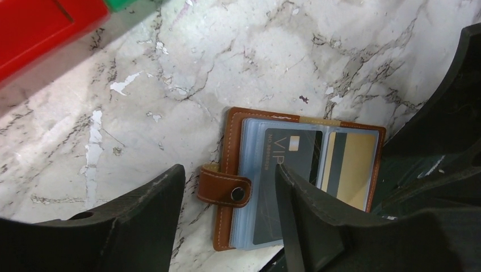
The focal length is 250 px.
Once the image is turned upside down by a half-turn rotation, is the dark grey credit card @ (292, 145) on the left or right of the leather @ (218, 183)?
Left

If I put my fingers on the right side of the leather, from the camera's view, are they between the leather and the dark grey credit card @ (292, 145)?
Yes

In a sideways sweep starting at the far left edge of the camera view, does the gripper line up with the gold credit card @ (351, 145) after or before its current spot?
After

